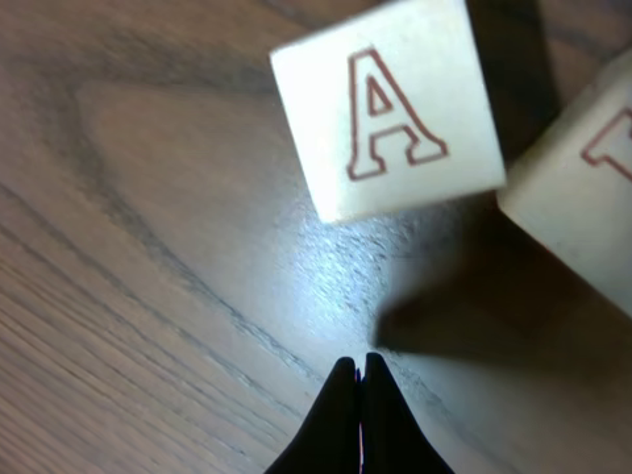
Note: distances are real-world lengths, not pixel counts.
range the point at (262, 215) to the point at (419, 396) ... 6.0 centimetres.
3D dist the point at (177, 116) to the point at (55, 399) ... 11.2 centimetres.
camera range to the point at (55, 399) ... 15.6 centimetres.
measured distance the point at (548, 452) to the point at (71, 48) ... 15.8 centimetres.
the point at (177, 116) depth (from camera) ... 11.1 centimetres.
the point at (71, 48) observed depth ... 11.8 centimetres.
